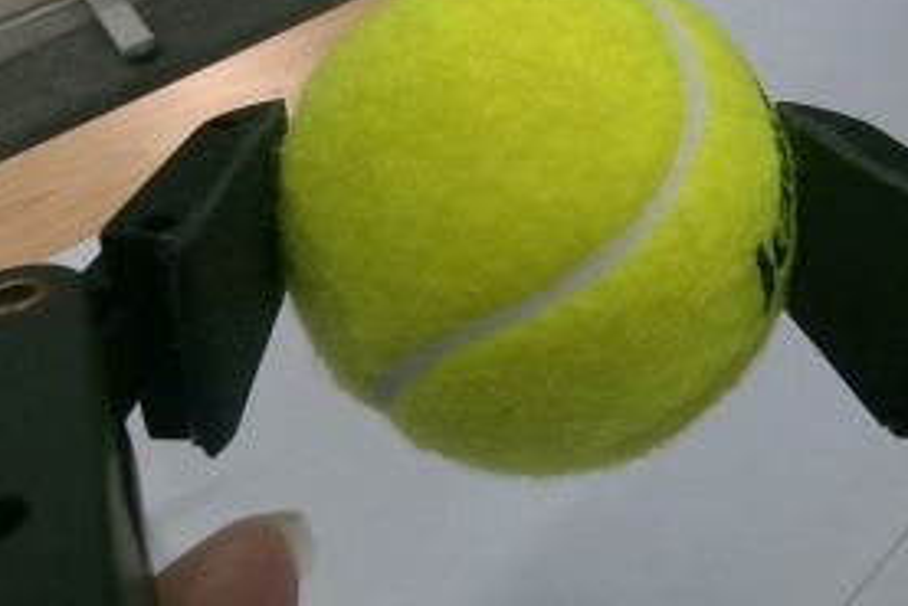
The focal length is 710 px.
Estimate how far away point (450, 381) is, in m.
0.084
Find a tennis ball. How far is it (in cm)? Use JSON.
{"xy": [535, 217], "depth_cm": 7.9}
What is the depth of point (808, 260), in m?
0.100
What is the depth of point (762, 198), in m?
0.087
